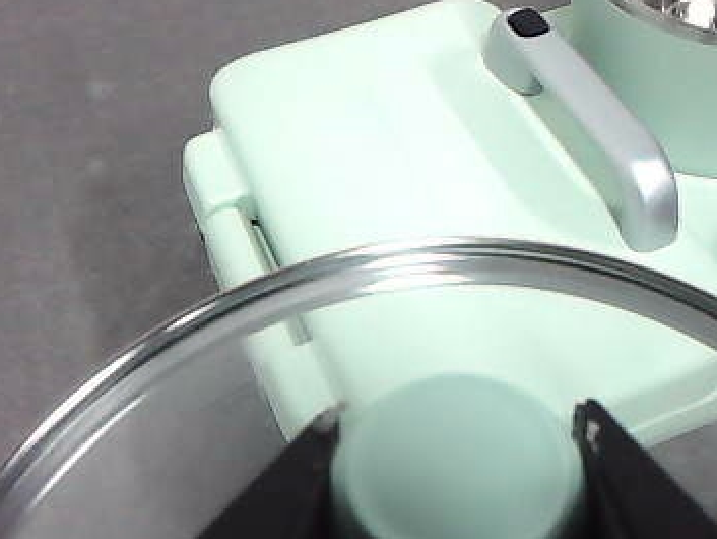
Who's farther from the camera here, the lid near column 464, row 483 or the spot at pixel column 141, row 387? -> In this photo, of the lid near column 464, row 483 and the spot at pixel column 141, row 387, the more distant one is the spot at pixel column 141, row 387.
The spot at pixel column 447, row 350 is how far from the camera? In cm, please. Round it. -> The z-distance from the camera to the spot at pixel column 447, row 350 is 19 cm.
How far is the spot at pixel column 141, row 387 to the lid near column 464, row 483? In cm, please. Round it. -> As the crow flies, the spot at pixel column 141, row 387 to the lid near column 464, row 483 is 8 cm.
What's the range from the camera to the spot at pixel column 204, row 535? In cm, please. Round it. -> From the viewpoint of this photo, the spot at pixel column 204, row 535 is 9 cm away.
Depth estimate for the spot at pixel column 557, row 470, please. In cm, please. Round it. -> The photo places the spot at pixel column 557, row 470 at a depth of 10 cm.
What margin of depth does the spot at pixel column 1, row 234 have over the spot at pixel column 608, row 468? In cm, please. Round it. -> Subtracting the depth of the spot at pixel column 608, row 468 from that of the spot at pixel column 1, row 234 gives 43 cm.
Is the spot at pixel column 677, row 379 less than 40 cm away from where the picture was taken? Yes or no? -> yes
